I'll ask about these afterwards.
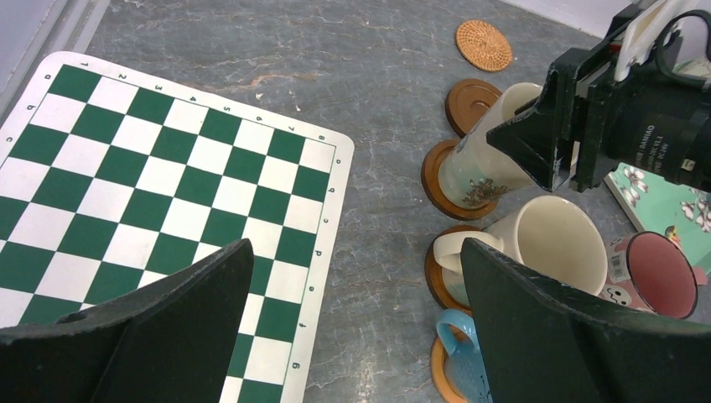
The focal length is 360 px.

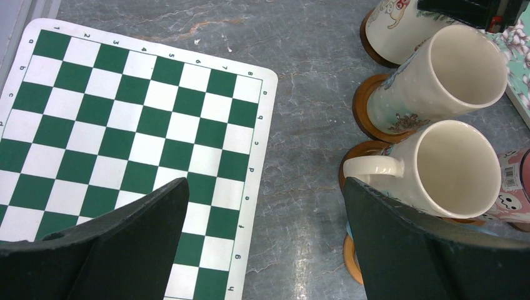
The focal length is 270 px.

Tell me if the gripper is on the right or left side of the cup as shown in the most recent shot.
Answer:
Left.
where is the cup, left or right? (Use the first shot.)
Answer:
Right.
